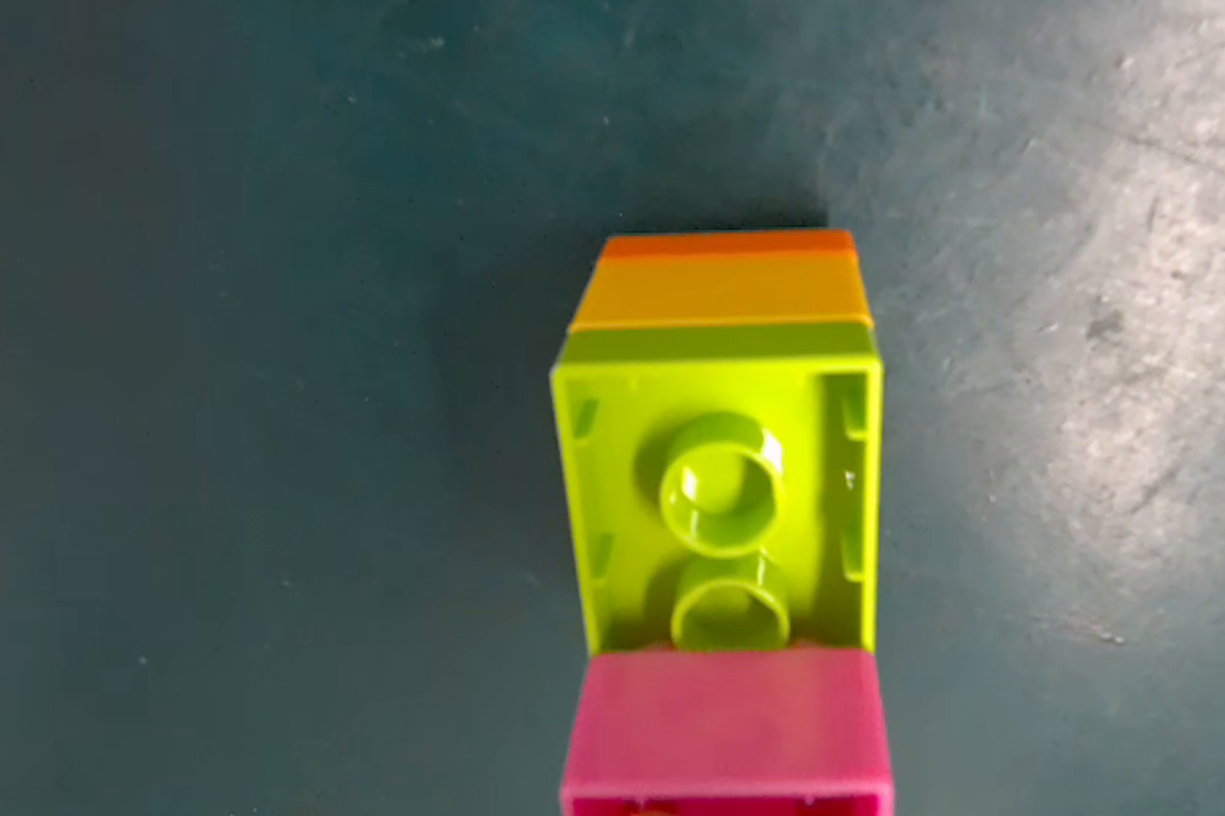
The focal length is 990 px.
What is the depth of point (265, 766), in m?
0.17
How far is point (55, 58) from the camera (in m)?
0.12
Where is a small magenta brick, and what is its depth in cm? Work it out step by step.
Pixel: (736, 740)
Edge pixels: (570, 740), (888, 752)
Span in the image = sqrt((888 - 570)^2 + (752 - 740)^2) = 318 px
True span: about 3.1 cm
Depth = focal length * true span / span in the image = 990 * 3.1 / 318 = 9.7 cm
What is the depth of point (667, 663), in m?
0.10
